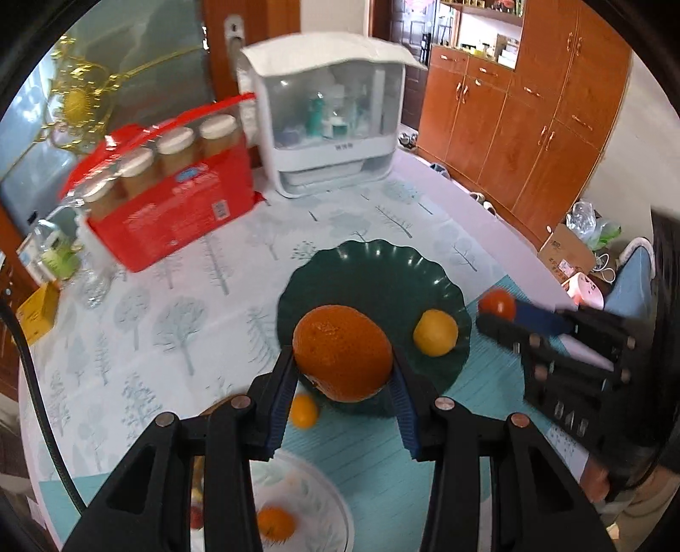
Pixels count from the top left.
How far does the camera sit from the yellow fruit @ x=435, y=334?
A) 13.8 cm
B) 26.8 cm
B)

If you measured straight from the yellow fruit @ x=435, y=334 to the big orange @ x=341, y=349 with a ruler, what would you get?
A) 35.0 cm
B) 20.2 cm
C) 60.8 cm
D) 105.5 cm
B)

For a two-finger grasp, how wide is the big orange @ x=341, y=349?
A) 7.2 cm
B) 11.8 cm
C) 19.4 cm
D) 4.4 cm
D)

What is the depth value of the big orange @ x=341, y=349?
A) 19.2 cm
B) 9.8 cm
B)

